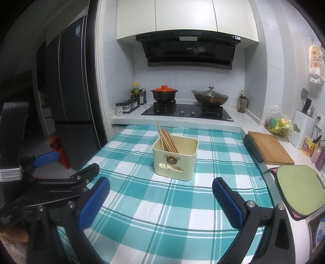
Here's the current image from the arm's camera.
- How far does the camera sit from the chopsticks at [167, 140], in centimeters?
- Depth: 51.8 centimeters.
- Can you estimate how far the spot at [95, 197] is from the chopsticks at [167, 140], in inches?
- Estimated: 17.5 inches.
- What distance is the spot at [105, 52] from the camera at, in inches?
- It's 28.8 inches away.
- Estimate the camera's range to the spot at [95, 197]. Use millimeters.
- It's about 85 millimeters away.
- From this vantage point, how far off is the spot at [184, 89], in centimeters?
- The depth is 126.7 centimeters.
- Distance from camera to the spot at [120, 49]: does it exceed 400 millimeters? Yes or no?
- Yes.
